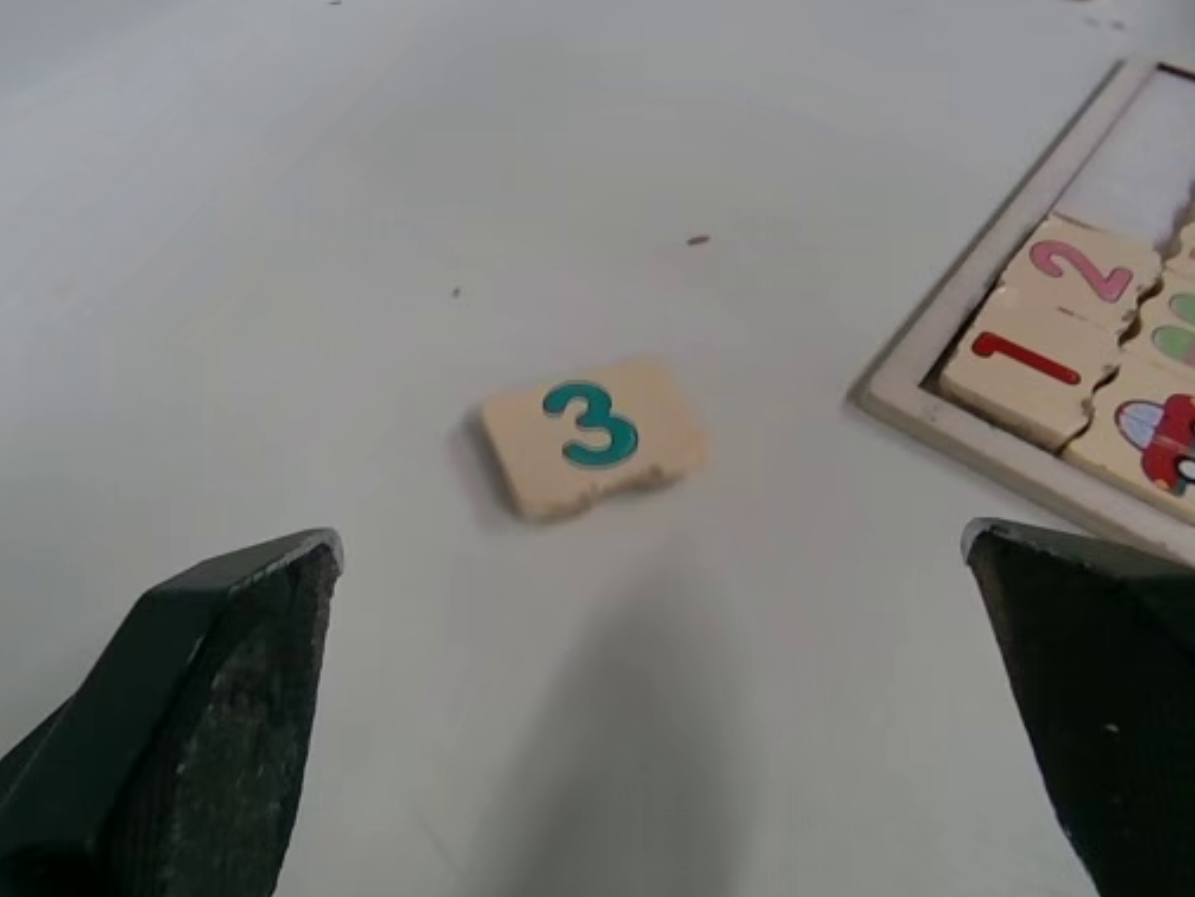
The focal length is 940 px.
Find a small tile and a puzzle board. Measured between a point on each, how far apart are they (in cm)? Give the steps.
Small tile: at (1025, 366), depth ≈ 18.5 cm
Puzzle board: at (1177, 176), depth ≈ 24.3 cm
Difference in the image plane ≈ 8.9 cm
Depth difference = 24.3 - 18.5 = 5.8 cm
Total distance = sqrt(difference in the image plane^2 + depth difference^2) = sqrt(8.9^2 + 5.8^2) = 10.6 cm
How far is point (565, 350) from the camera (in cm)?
18.5
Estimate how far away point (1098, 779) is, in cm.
7.9
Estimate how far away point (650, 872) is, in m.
0.12
